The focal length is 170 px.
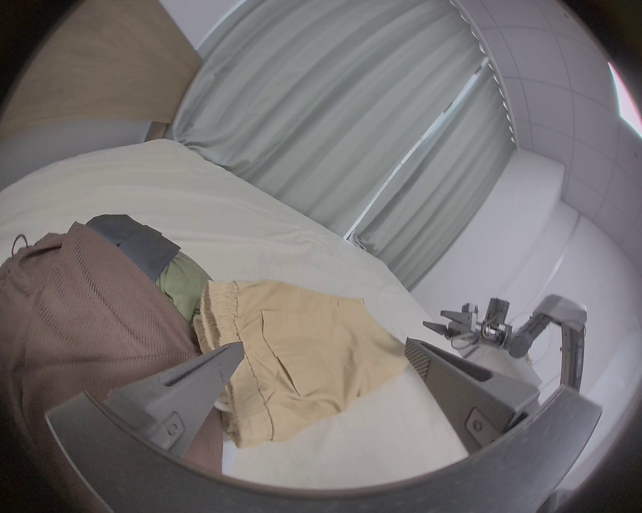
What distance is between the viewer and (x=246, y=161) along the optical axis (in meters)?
0.869

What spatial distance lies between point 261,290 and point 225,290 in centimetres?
5.3

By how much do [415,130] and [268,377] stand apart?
5.175ft

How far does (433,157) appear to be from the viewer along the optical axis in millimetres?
1145

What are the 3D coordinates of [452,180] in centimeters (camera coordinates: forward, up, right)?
(135.2, 74.1, 128.6)

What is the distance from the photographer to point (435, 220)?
157.5 cm

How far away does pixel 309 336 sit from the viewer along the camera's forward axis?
27.3 centimetres

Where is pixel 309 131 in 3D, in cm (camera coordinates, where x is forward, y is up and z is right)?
(89.0, 74.6, -6.6)

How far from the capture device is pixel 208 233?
34.2 cm

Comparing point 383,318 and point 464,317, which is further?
point 383,318

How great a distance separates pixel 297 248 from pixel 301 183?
2.140 ft

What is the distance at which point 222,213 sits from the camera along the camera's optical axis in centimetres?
45.0

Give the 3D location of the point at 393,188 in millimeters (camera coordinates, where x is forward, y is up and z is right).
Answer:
(1256, 542, 575)

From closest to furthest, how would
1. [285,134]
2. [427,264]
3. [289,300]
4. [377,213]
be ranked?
[289,300]
[285,134]
[377,213]
[427,264]

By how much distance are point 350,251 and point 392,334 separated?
0.710 metres

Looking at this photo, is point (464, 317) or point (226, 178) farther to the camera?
point (226, 178)

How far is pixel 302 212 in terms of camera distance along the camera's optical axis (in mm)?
1202

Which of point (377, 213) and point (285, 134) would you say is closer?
point (285, 134)

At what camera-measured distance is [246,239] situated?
1.419ft

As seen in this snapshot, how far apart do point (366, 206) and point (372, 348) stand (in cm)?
114.8

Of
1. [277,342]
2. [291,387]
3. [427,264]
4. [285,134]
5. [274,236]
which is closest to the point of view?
[291,387]

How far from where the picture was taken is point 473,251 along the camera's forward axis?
65.09 inches

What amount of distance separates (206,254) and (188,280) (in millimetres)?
123
